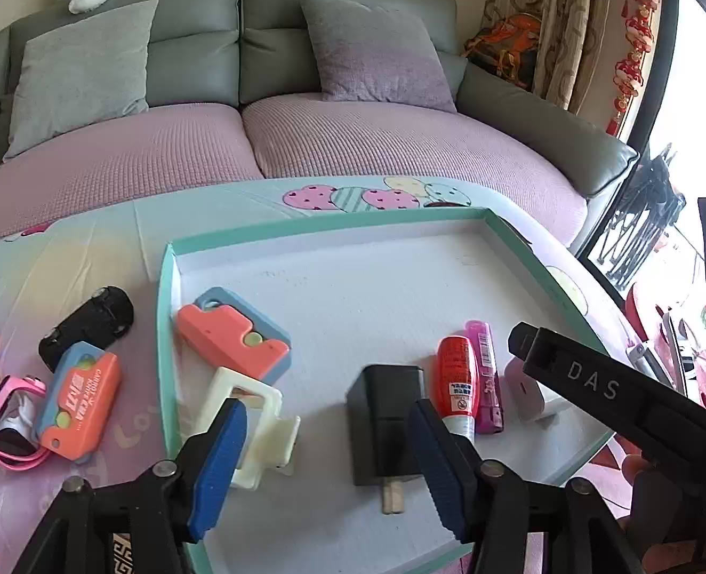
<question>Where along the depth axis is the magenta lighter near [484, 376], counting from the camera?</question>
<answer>18.6 centimetres</answer>
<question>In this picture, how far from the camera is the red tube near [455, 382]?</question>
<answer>17.1 centimetres</answer>
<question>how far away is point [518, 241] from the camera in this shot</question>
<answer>27.8 centimetres</answer>
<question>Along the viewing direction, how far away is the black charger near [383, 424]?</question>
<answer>12.7 centimetres</answer>
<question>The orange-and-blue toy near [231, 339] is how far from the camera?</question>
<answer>16.6 centimetres</answer>
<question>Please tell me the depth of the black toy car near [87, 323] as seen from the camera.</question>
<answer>15.5 centimetres</answer>
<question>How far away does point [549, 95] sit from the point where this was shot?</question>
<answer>91.8 centimetres</answer>
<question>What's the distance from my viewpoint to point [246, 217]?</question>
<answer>28.5 centimetres</answer>
